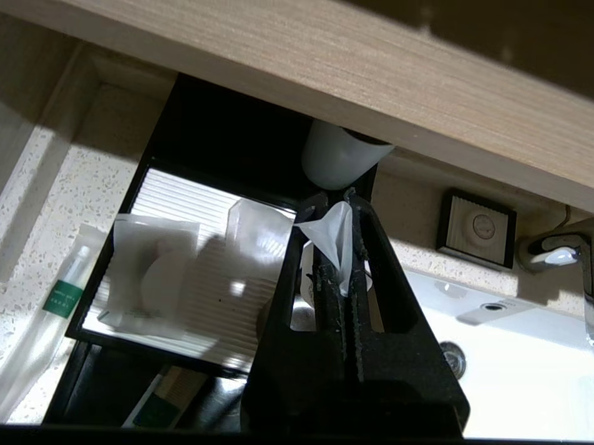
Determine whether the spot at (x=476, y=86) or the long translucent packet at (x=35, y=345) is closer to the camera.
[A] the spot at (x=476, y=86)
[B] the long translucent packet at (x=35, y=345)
[A] the spot at (x=476, y=86)
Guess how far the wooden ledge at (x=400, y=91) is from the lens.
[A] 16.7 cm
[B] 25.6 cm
[A] 16.7 cm
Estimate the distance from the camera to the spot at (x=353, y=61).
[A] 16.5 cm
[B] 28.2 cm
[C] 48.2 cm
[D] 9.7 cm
[A] 16.5 cm
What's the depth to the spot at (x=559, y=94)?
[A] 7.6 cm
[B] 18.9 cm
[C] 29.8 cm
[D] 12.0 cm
[B] 18.9 cm
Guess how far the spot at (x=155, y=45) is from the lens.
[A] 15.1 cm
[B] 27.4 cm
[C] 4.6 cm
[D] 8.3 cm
[A] 15.1 cm
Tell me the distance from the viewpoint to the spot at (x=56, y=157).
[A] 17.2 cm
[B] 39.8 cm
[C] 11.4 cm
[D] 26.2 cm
[B] 39.8 cm
